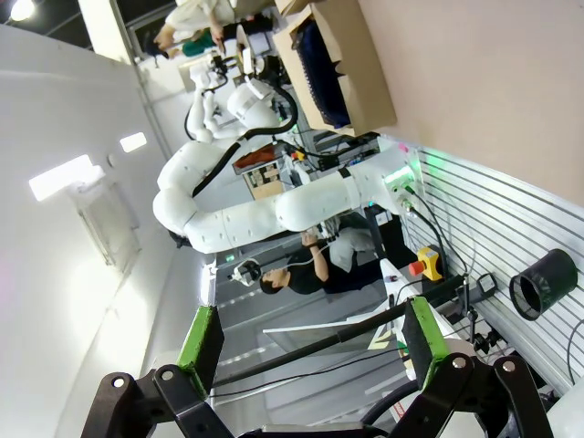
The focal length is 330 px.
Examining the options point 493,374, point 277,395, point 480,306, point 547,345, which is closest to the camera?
point 493,374

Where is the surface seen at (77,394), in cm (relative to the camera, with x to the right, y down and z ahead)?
(-134.2, 104.9, 158.4)

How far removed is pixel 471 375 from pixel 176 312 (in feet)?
12.196

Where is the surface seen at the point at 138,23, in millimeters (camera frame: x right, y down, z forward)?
(-2779, -3689, 4781)

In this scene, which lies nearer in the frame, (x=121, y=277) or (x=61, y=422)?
(x=61, y=422)

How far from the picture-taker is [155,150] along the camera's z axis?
4988mm

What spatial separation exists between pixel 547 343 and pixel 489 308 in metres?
0.211

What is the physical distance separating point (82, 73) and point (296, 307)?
3.929m

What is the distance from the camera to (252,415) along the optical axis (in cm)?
328.9

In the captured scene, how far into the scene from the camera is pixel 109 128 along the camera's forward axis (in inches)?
137.09

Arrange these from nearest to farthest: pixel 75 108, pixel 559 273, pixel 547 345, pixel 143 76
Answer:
pixel 559 273 < pixel 547 345 < pixel 75 108 < pixel 143 76

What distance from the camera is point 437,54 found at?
35.3 centimetres

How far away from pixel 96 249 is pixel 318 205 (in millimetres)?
2367

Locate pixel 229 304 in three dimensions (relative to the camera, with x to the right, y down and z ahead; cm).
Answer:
(-89.0, 110.6, 462.9)

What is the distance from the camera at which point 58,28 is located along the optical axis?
12.892 feet

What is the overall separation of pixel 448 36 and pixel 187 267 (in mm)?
4265

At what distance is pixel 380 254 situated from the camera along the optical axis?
2.405 metres

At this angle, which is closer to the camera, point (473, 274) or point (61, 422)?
point (473, 274)

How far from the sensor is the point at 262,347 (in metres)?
3.816

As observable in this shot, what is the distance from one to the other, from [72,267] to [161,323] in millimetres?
1225

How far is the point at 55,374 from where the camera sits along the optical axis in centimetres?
148.6

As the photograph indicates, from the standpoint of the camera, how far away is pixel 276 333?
0.952 metres

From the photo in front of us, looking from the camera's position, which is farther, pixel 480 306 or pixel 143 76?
pixel 143 76
